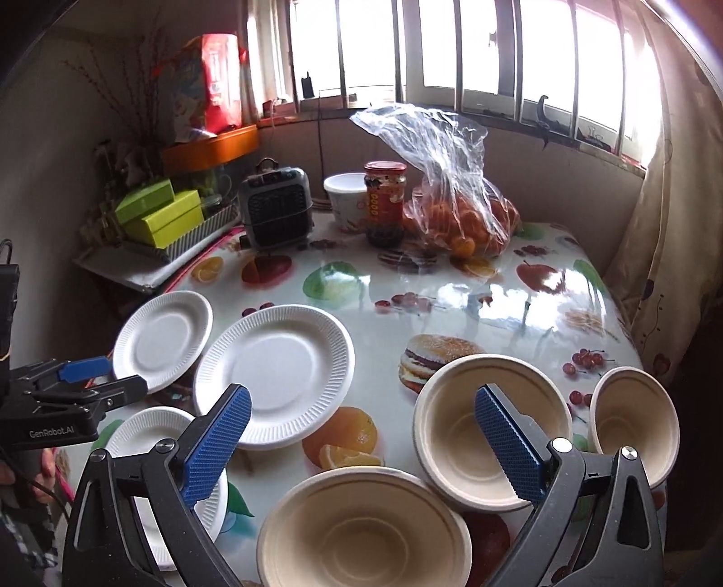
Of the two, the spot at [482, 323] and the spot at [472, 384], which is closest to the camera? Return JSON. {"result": "spot at [472, 384]"}
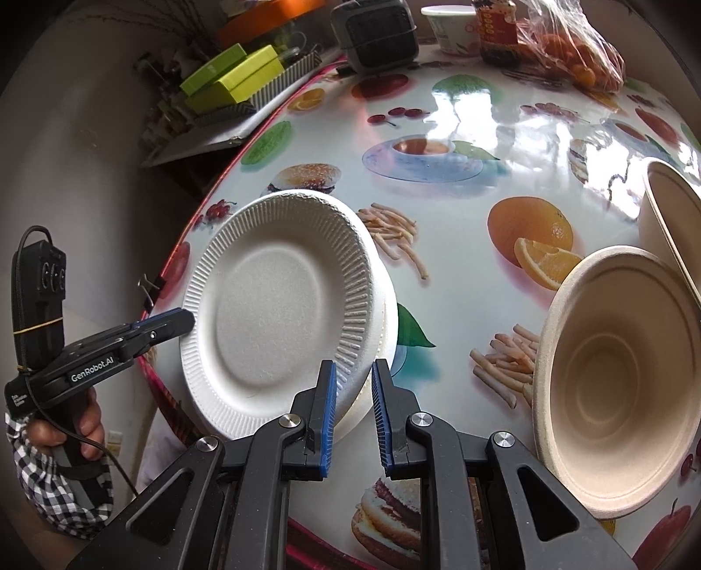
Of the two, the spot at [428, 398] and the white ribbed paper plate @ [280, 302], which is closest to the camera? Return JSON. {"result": "spot at [428, 398]"}
